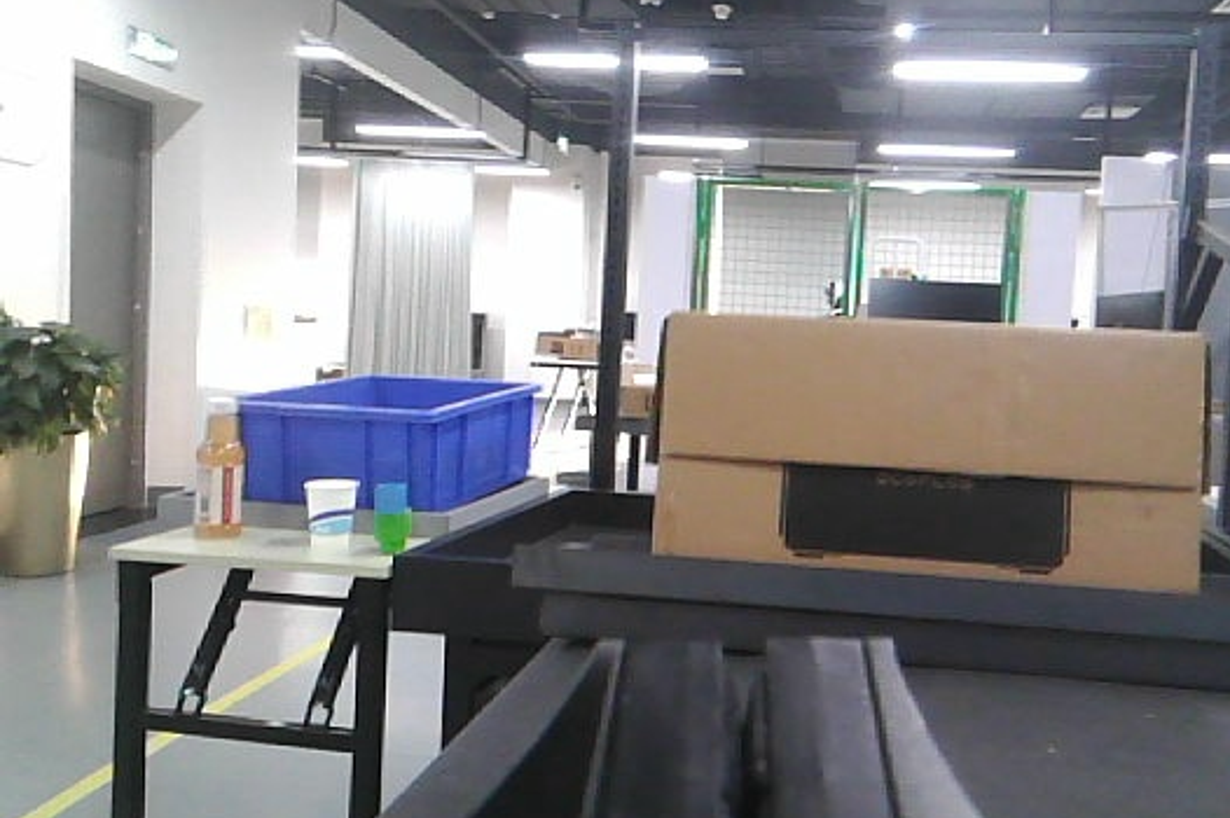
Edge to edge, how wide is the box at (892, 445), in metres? about 0.215m
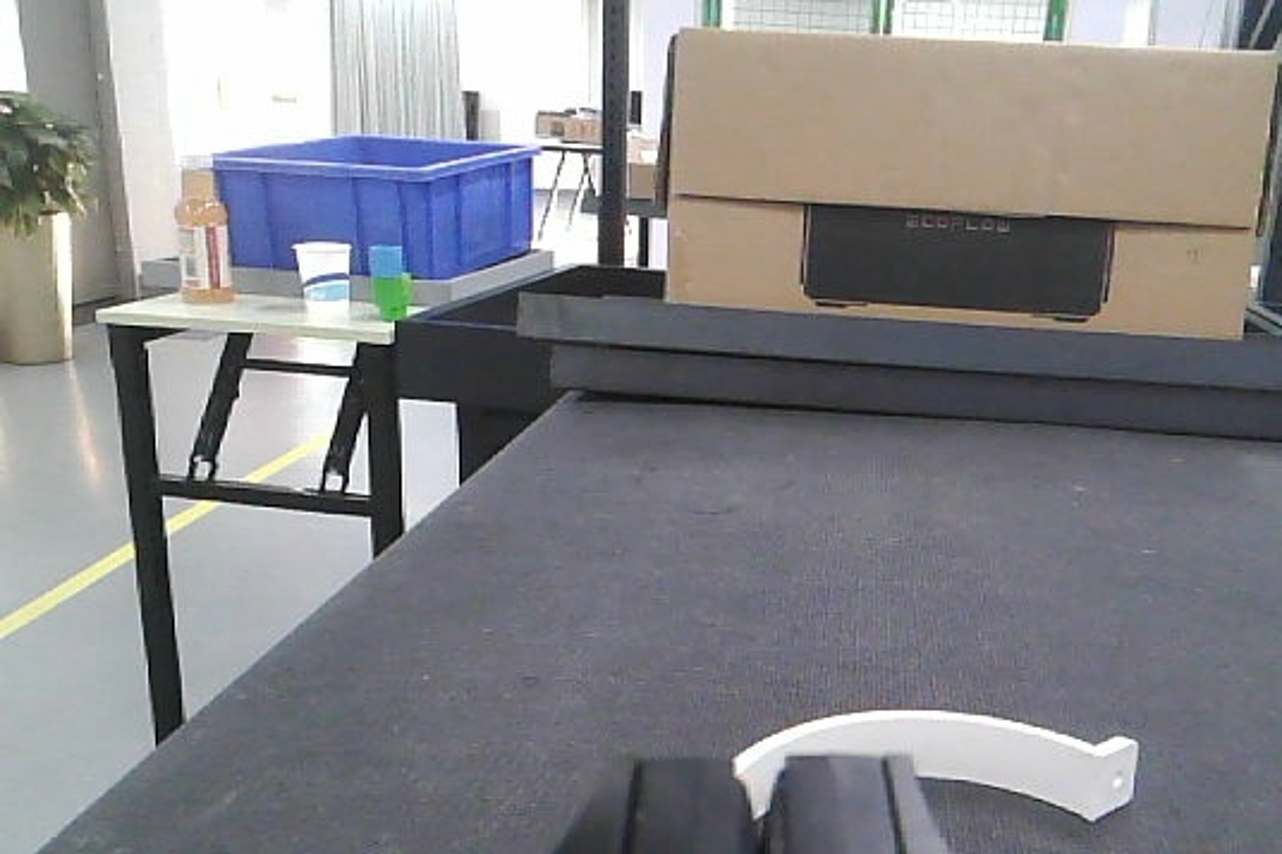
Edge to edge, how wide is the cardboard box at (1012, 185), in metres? about 0.214m
